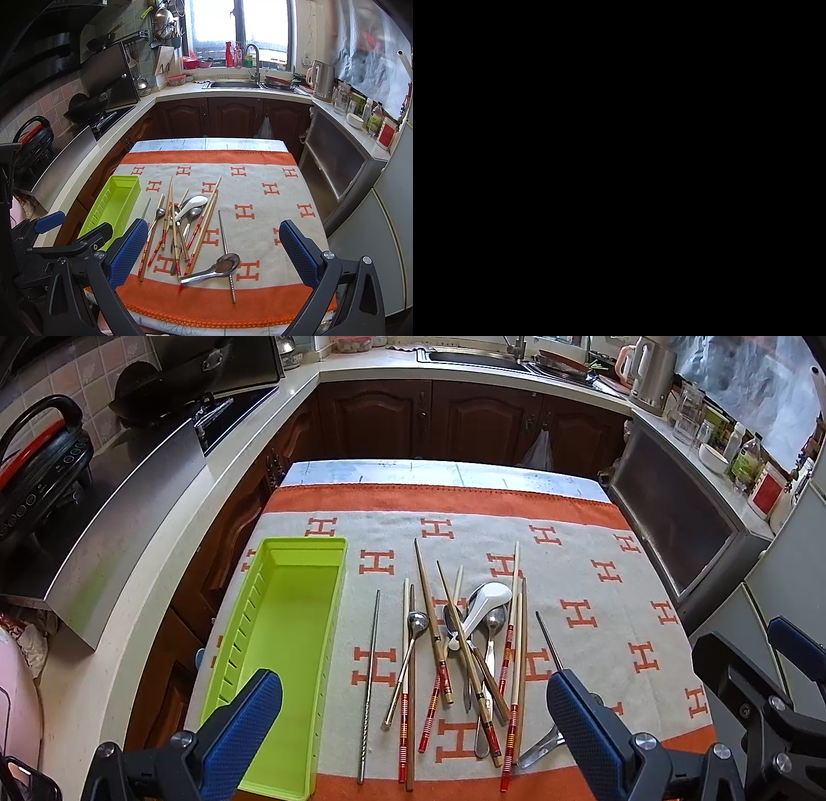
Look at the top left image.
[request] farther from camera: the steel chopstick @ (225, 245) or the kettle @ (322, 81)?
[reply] Looks like the kettle.
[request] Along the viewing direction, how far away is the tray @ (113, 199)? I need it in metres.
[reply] 0.431 metres or so.
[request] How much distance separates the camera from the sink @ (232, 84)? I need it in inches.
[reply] I'd say 43.6 inches.
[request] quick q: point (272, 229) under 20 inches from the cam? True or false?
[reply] true
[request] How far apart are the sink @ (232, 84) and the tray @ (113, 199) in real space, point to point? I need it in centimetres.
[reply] Straight line: 116.0 centimetres.
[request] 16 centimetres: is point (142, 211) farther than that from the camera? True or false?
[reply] true
